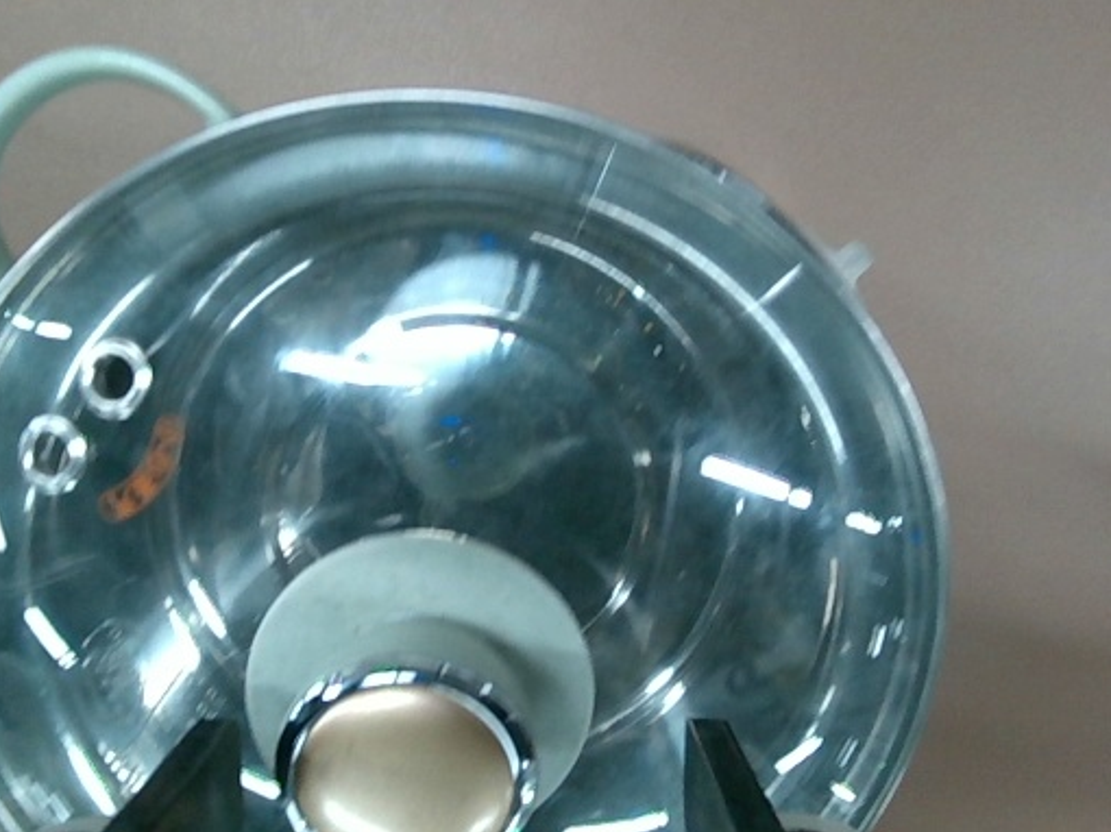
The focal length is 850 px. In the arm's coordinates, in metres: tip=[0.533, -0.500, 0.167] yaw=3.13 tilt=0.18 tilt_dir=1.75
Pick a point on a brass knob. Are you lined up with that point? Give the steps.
Brass knob: pixel (406, 772)
Going straight down, the gripper lands at: (463, 744)
Error right in the image: about -0.008 m
Error up in the image: about 0.009 m (as if seen from straight overhead; perspective puts the point's pixel below the landing spot)
Image right, in the arm's axes = (cos(yaw), sin(yaw)) = (cos(3.13), sin(3.13)) = (-1.000, 0.012)
Image up, in the arm's axes = (-sin(yaw), cos(yaw)) = (-0.012, -1.000)
Move = error right * image right + error up * image up = -0.008 * (-1.000, 0.012) + 0.009 * (-0.012, -1.000) = (0.008, -0.009) m
Target = tip + move = (0.533, -0.500) + (0.008, -0.009) = (0.541, -0.509) m
Length of the move = sqrt(0.008^2 + (-0.009)^2) = 0.012 m
Lined up (within 0.02 m)? 0.012 < 0.02, so yes
